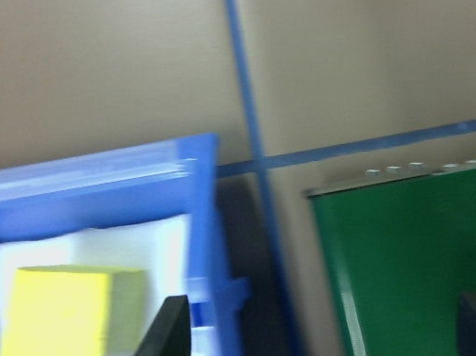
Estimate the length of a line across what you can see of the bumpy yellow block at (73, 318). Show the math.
Real size ≈ 7.7 cm
Edges: (9, 318), (142, 318)
Size in pixels = 142 − 9 = 133 px
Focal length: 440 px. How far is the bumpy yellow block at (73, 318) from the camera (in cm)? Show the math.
Depth = focal length × real size ÷ size in pixels = 440 × 7.7 ÷ 133 = 25.5 cm
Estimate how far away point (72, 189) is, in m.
0.286
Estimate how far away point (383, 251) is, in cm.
26.7
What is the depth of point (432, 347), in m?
0.255
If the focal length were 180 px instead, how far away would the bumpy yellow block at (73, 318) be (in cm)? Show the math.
Depth = focal length × real size ÷ size in pixels = 180 × 7.7 ÷ 133 = 10.4 cm
